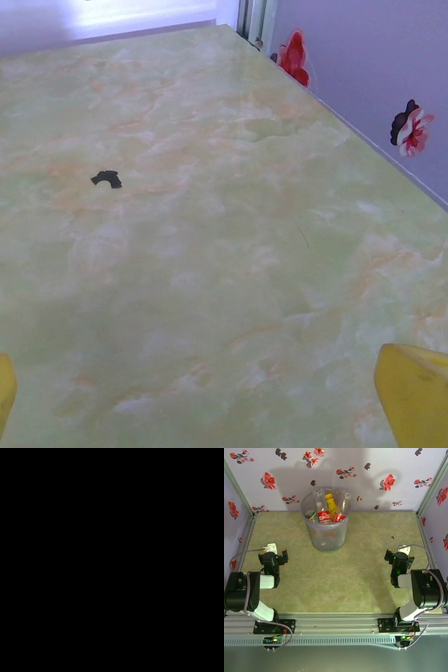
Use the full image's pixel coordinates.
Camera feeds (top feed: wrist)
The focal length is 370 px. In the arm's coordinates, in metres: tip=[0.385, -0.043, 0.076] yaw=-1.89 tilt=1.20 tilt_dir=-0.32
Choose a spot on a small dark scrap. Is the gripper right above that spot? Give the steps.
Small dark scrap: pixel (106, 178)
Where the gripper would land: (194, 435)
Error right in the picture: about -0.054 m
Error up in the picture: about 0.152 m
Picture right, in the arm's axes = (cos(yaw), sin(yaw)) = (cos(-1.89), sin(-1.89)) = (-0.314, -0.949)
Picture up, in the arm's axes = (-sin(yaw), cos(yaw)) = (0.949, -0.314)
Move = error right * picture right + error up * picture up = -0.054 * (-0.314, -0.949) + 0.152 * (0.949, -0.314) = (0.161, 0.004) m
New position = tip + move = (0.385, -0.043) + (0.161, 0.004) = (0.546, -0.039) m
Length of the move = sqrt(0.161^2 + 0.004^2) = 0.161 m
Lined up (within 0.02 m)? 0.161 >= 0.02, so no
